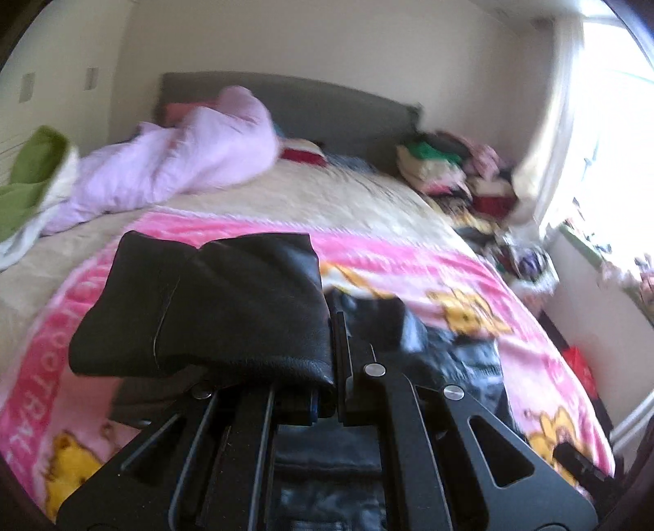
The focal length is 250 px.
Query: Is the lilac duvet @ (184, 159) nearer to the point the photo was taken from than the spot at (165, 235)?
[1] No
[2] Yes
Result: [1]
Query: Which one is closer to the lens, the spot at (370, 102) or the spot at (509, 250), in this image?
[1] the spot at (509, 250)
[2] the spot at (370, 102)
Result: [1]
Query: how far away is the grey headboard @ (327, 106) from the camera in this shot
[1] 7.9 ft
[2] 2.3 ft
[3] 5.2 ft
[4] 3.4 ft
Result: [3]
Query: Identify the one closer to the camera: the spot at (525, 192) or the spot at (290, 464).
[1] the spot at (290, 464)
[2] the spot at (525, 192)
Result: [1]
